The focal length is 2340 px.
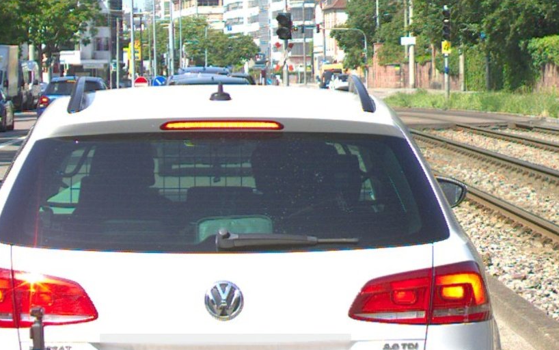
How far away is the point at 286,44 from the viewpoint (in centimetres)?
6485

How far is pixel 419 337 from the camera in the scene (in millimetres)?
6267

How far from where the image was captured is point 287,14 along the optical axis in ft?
212

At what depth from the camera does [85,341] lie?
6230 millimetres

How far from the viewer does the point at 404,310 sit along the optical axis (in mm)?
6244
